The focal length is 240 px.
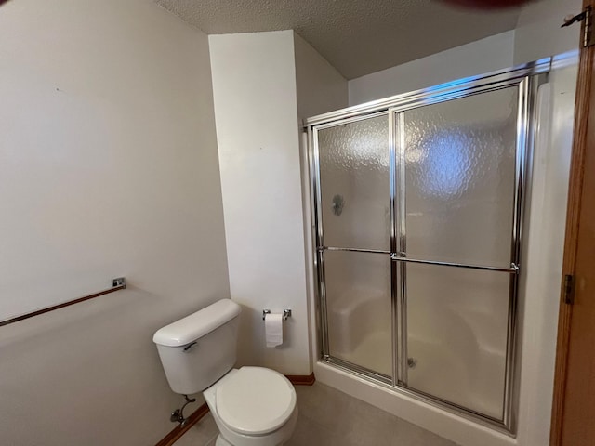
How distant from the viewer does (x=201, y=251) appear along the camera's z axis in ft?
5.08

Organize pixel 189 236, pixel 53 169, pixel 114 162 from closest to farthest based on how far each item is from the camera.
pixel 53 169 < pixel 114 162 < pixel 189 236

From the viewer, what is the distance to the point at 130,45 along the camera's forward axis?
1194 mm

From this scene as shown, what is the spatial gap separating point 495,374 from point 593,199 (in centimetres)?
110

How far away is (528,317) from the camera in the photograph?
109cm

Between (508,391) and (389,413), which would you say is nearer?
(508,391)

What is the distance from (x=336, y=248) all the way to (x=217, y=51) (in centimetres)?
152

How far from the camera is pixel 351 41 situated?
1.67 m

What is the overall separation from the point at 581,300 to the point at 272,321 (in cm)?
147

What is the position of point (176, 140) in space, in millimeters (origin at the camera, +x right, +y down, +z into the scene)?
(-697, -472, 1396)

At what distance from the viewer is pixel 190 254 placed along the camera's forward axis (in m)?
1.48

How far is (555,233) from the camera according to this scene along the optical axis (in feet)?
3.12

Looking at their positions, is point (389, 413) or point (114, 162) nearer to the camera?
point (114, 162)

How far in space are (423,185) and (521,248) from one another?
55 centimetres

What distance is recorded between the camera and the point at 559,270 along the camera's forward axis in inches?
37.0

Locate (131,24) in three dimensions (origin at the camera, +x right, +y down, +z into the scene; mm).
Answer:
(-815, -975, 1195)

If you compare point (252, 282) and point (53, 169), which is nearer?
point (53, 169)

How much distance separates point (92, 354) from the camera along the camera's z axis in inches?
42.9

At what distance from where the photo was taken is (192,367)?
49.2 inches

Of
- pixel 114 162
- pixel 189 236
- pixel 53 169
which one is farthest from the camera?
pixel 189 236

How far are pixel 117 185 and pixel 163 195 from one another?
22 cm

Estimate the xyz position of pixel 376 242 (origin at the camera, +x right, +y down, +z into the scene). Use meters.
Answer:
(0.54, 0.14, 1.67)

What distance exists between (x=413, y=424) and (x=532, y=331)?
88cm
